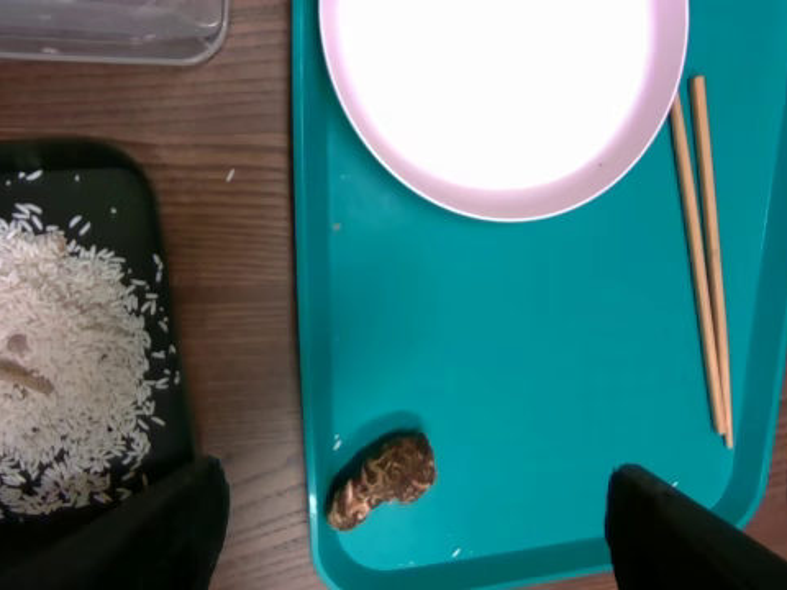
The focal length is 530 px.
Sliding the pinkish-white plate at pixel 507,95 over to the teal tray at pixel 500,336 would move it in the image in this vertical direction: down.
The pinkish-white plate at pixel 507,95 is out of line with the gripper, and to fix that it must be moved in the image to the left.
